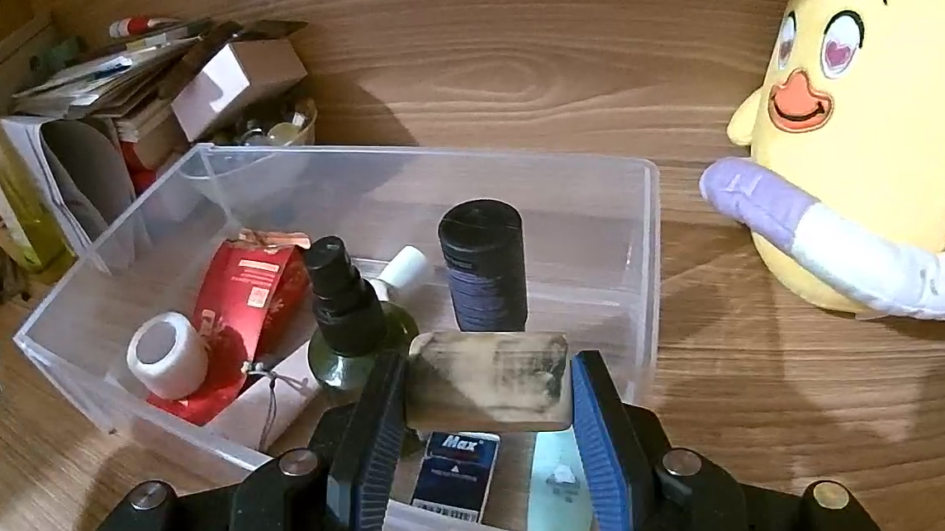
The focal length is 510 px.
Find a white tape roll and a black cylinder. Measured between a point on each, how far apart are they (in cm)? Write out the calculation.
White tape roll: at (164, 354), depth ≈ 21.7 cm
Black cylinder: at (481, 234), depth ≈ 15.2 cm
Offset across the image ≈ 17.0 cm
Depth offset = 21.7 - 15.2 = 6.5 cm
Total distance = sqrt(offset across the image^2 + depth offset^2) = sqrt(17.0^2 + 6.5^2) = 18.2 cm
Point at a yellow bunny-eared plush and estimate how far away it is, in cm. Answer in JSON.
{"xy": [885, 101], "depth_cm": 14.2}
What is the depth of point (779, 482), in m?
0.161
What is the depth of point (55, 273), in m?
0.319
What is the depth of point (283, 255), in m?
0.254
